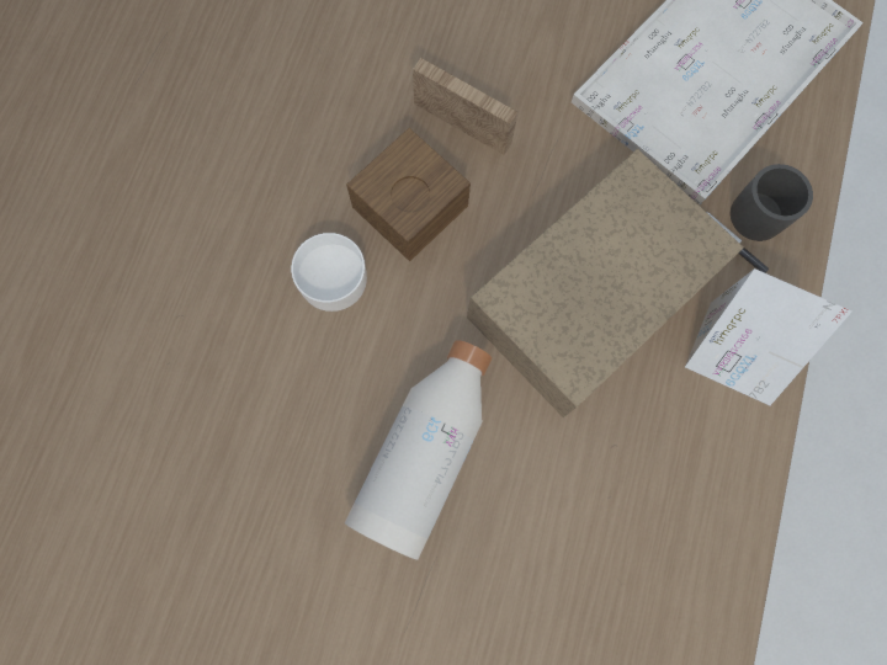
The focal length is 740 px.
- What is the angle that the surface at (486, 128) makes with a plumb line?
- approx. 0 degrees
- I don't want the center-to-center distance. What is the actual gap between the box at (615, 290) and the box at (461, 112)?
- approx. 8 centimeters
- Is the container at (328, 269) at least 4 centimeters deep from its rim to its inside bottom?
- no
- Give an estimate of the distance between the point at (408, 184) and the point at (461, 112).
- approx. 8 centimeters
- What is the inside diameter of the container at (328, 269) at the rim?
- approx. 5 centimeters
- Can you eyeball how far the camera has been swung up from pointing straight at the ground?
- approx. 14 degrees
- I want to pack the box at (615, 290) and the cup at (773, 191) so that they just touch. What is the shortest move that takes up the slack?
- approx. 4 centimeters
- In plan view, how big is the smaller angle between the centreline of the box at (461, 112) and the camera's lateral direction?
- approx. 32 degrees
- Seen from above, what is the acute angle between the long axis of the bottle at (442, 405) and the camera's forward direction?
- approx. 23 degrees
